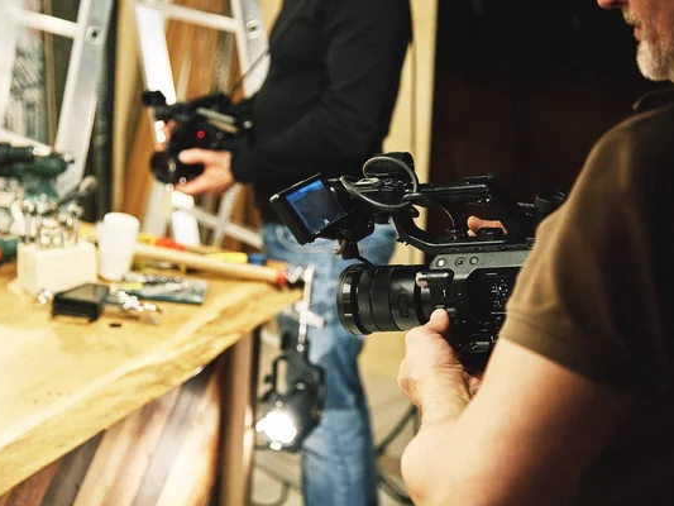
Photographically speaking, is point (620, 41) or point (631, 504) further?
point (620, 41)

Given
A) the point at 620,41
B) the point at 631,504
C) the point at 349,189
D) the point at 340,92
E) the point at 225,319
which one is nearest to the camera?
the point at 631,504

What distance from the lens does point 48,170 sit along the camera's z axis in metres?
1.70

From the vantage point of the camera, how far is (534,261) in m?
0.57

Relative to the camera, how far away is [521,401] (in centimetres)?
56

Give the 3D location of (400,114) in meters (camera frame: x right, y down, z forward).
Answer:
(0.25, -0.55, 3.02)

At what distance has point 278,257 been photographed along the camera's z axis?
72.8 inches

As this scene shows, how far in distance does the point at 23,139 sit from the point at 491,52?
162 cm

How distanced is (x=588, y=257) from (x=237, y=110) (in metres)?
1.42

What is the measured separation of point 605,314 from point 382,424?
7.99 ft

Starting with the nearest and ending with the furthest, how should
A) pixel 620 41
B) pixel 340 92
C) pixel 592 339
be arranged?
pixel 592 339 < pixel 340 92 < pixel 620 41

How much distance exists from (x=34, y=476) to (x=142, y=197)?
214 cm

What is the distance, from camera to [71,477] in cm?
125

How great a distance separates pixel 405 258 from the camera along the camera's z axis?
3027 mm

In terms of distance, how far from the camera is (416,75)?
2.92 metres

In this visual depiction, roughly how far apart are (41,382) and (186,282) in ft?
1.57

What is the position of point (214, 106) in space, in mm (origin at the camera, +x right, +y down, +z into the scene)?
(-294, -350, 1819)

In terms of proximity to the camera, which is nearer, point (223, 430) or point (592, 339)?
point (592, 339)

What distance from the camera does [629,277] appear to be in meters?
0.53

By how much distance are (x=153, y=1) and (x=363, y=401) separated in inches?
63.3

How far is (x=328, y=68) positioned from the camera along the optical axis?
167cm

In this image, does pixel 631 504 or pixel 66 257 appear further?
pixel 66 257

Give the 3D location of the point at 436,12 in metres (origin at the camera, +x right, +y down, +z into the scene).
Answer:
(0.37, -0.88, 2.80)
